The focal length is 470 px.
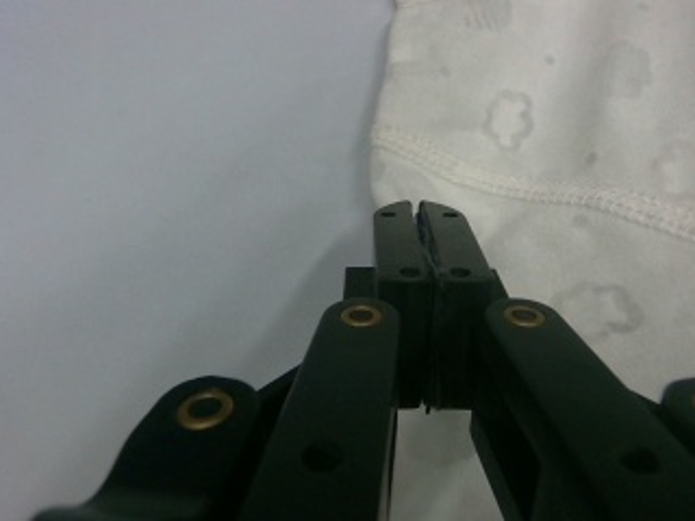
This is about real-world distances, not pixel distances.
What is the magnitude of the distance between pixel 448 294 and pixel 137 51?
0.370 feet

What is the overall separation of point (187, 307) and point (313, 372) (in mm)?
56

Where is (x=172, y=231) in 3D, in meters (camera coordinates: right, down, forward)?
(-0.042, -0.007, 0.117)

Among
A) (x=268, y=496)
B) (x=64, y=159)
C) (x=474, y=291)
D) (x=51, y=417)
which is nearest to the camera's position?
(x=268, y=496)

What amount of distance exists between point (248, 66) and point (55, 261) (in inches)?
2.76

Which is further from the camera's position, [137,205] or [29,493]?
[137,205]

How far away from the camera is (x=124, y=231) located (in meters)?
0.117

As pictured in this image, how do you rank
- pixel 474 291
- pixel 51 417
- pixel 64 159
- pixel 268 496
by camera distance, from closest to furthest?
pixel 268 496 → pixel 474 291 → pixel 51 417 → pixel 64 159

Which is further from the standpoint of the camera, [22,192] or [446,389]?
[22,192]

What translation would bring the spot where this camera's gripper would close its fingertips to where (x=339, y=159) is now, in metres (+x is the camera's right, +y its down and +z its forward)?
(-0.015, -0.021, 0.014)

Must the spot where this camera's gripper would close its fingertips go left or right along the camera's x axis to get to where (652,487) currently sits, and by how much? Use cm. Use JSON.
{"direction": "right", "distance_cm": 1.8}

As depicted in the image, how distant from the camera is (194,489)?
51 mm

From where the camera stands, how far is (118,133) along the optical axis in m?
0.126

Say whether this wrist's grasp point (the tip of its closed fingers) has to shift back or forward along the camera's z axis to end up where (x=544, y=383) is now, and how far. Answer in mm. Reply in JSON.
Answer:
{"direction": "back", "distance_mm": 47}

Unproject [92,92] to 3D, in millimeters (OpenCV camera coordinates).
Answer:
(-68, -45, 130)

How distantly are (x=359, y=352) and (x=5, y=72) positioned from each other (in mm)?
130

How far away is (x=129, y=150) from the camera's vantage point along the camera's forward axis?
124 mm

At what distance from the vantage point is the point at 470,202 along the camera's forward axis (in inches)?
4.62

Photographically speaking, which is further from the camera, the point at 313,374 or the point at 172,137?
the point at 172,137

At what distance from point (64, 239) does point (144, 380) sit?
0.133 feet

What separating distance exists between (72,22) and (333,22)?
2.89 inches

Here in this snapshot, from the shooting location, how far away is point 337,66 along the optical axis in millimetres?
132

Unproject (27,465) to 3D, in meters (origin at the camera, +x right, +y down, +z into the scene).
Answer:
(-0.065, 0.042, 0.101)

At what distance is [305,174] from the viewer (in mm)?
121

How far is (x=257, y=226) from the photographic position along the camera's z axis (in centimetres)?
11.7

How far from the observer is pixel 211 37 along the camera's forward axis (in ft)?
0.446

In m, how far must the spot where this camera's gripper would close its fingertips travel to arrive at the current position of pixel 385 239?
0.015
